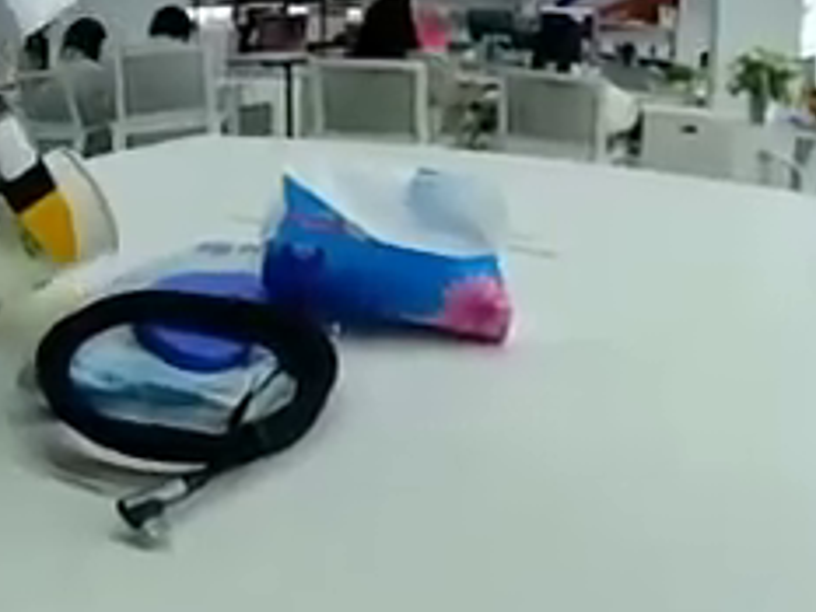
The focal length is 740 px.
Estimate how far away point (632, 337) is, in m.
0.392
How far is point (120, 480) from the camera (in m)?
0.268
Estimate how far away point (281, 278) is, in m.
0.401
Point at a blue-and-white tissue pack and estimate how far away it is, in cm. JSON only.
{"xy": [372, 246], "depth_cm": 39.3}
